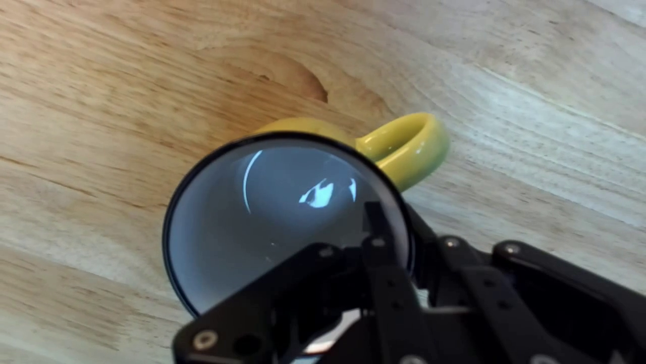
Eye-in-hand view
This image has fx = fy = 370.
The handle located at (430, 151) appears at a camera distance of 179 millimetres.
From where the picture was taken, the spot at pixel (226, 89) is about 209 millimetres away.
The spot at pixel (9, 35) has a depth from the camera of 200 millimetres.
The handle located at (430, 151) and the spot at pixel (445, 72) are 59 millimetres apart.
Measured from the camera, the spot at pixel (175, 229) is 162 millimetres away.
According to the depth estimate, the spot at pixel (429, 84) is 211 millimetres from the camera.
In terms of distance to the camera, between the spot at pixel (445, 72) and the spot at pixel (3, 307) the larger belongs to the spot at pixel (3, 307).
